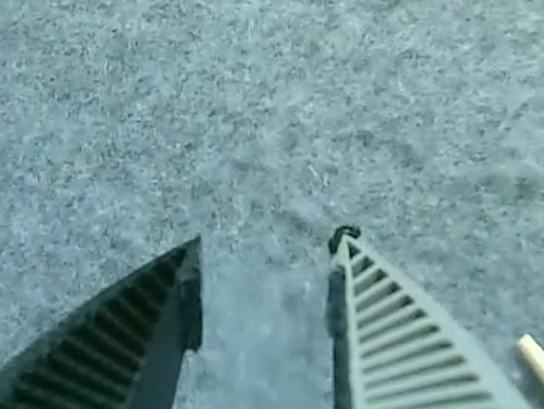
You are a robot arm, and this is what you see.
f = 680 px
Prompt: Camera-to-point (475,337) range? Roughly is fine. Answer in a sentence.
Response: I'd estimate 0.15 meters.

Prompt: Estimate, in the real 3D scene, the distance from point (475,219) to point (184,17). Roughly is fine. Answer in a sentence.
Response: I get 0.09 meters.

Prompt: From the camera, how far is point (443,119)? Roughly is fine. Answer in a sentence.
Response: It's roughly 0.17 meters from the lens.

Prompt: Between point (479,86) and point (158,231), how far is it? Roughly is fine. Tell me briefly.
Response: Approximately 0.09 meters.

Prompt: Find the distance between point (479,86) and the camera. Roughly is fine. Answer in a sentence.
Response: The camera is 0.17 meters from point (479,86).

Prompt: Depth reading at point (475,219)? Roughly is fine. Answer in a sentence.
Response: The camera is 0.16 meters from point (475,219).

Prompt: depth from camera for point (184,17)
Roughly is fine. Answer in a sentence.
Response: It's roughly 0.19 meters from the lens.

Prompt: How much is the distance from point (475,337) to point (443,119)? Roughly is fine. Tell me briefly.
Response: Straight line: 0.05 meters.

